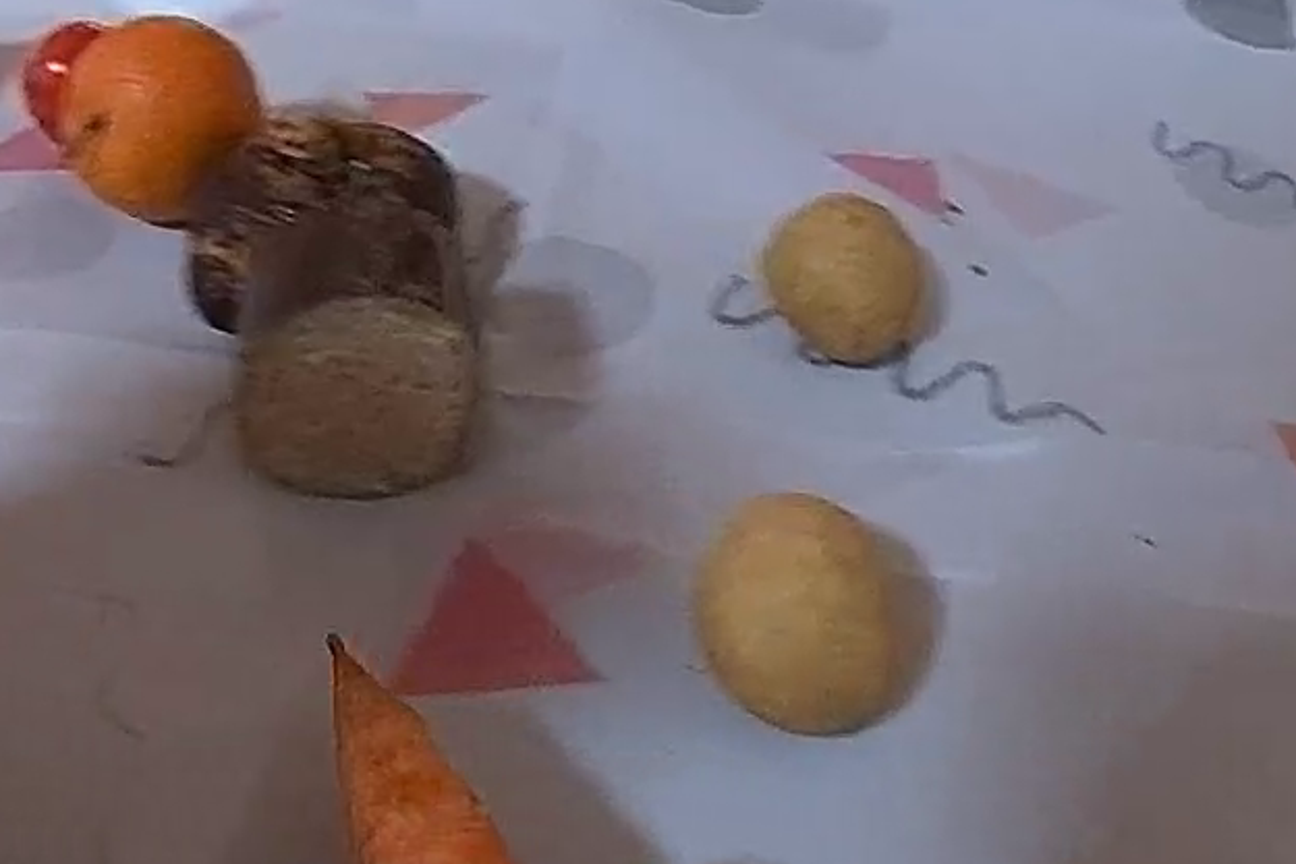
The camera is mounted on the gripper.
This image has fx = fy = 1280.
[request] Suppose a detector swapped the horizontal pixel positions of the small tan round fruit at pixel x=799, y=616 and the dark rough fruit at pixel x=314, y=158, with x growing rightward. Would the x-value it gives the dark rough fruit at pixel x=314, y=158 be too small or too large?
[reply] too large
[request] To help someone find the dark rough fruit at pixel x=314, y=158, should I tell them to look left of the small tan round fruit at pixel x=799, y=616 in the image?
[reply] yes
[request] Ranked by vertical place in the image, with rank 1 nearest the top edge, which of the small tan round fruit at pixel x=799, y=616 or the dark rough fruit at pixel x=314, y=158 has the lower-numbered rank?
[reply] the dark rough fruit
